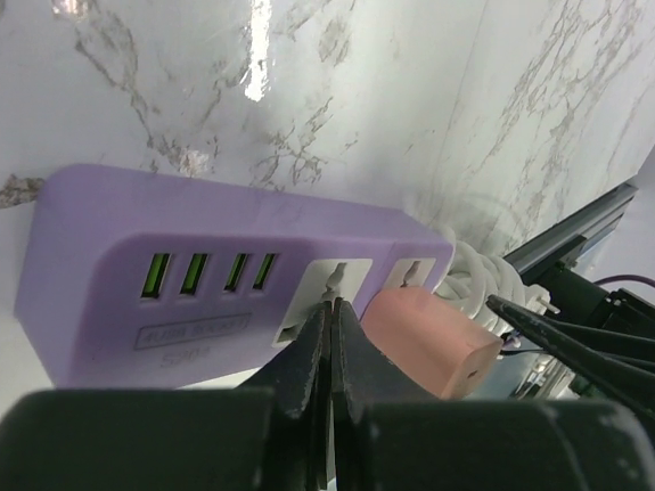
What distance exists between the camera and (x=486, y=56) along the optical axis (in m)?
0.194

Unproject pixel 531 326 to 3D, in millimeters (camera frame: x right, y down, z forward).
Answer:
(75, 30, 161)

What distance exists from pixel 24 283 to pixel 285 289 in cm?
6.4

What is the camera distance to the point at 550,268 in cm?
46.5

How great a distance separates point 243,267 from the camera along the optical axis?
11.1 cm

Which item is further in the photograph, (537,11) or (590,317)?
(590,317)

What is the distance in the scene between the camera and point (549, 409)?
0.109 ft

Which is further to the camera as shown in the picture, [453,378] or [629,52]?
[629,52]

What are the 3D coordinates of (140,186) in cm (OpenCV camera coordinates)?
(-4.4, -1.4, 10.6)

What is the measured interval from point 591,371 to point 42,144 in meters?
0.167

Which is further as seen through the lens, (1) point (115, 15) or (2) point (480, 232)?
(2) point (480, 232)

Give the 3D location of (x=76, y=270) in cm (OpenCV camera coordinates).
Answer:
(-4.9, 0.5, 8.7)

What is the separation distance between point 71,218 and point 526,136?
0.843 ft

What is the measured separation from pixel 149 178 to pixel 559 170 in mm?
332

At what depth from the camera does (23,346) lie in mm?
117

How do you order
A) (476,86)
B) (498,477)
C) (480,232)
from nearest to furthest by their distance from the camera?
(498,477) < (476,86) < (480,232)

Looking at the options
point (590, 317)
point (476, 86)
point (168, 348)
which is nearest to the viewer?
point (168, 348)

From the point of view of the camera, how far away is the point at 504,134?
24.8 centimetres

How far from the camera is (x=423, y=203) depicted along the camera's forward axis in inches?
8.88

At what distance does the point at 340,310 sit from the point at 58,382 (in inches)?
2.87

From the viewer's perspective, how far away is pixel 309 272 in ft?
0.435

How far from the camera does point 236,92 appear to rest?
0.121 m

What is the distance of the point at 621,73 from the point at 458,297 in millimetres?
235
